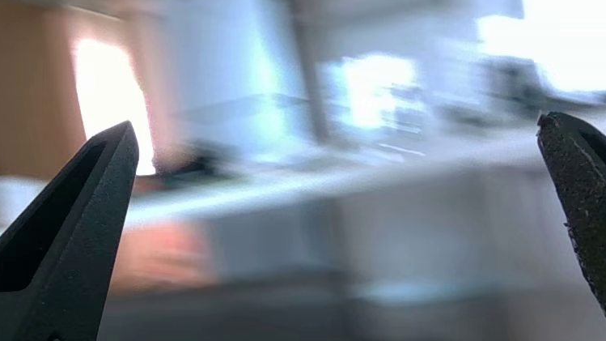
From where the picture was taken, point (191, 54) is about 8.9 ft away.
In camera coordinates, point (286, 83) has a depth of 8.6 ft.
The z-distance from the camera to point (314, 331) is 1.3 ft.
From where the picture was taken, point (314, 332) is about 1.3 ft away.
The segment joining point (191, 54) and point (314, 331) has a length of 8.2 ft.
